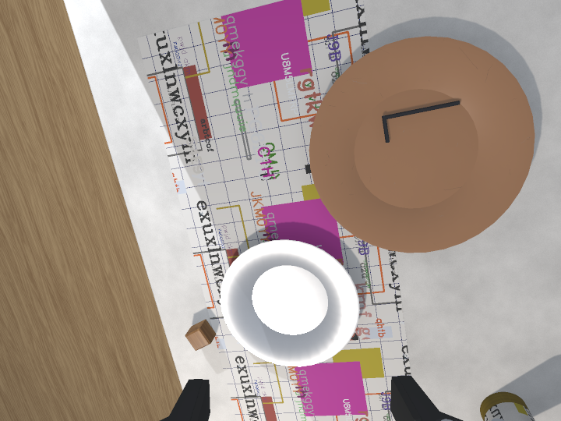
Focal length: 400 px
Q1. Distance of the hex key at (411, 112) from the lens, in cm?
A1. ~35.1 cm

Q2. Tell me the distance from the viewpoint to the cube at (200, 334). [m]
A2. ~0.436 m

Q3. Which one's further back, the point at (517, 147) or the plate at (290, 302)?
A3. the plate at (290, 302)

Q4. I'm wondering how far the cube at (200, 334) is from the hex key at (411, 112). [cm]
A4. ~31.3 cm

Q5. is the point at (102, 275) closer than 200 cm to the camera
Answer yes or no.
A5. yes

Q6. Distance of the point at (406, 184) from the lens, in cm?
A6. ~37.3 cm

